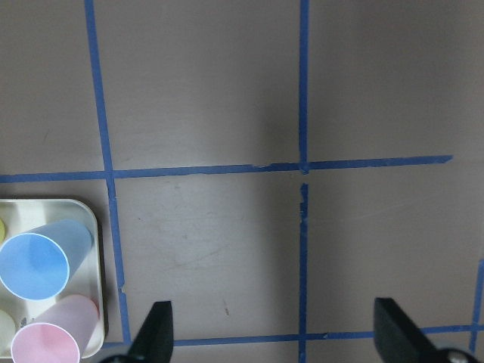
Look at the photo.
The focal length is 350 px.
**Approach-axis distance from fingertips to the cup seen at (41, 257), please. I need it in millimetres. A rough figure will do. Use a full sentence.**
Measured along the approach axis, the fingertips are short of the cup seen at (41, 257) by 259 millimeters.

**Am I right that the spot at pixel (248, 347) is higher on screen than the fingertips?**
No.

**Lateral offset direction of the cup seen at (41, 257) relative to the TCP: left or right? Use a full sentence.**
To bring the tool in line with the cup seen at (41, 257), nudge it left.

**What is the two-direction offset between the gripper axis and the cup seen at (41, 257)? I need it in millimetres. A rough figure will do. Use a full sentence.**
The sideways and vertical offset from the gripper's axis to the cup seen at (41, 257) is 262 millimeters left and 63 millimeters down.

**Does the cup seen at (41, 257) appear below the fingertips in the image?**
No.

